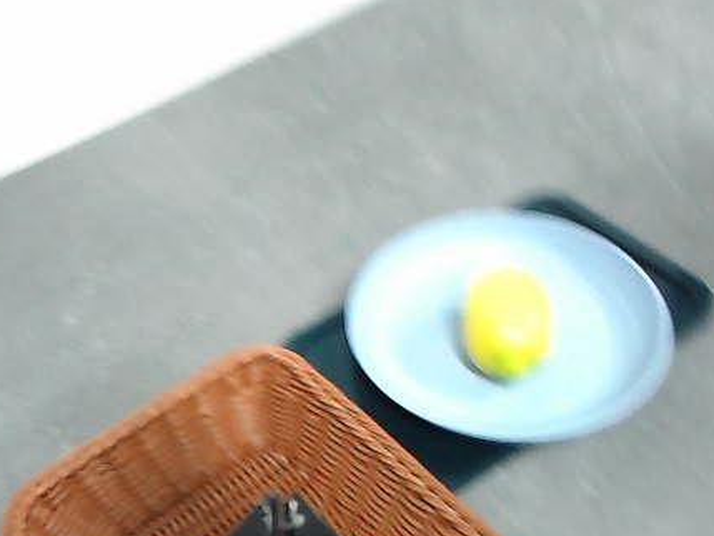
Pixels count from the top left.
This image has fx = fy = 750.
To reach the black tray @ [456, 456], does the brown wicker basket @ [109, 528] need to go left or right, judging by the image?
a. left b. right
b
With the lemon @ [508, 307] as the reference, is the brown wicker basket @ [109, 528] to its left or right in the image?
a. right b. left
b
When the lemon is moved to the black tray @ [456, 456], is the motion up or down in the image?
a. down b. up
a
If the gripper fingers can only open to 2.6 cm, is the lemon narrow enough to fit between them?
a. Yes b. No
b
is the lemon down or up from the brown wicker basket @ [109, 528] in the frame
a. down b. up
b
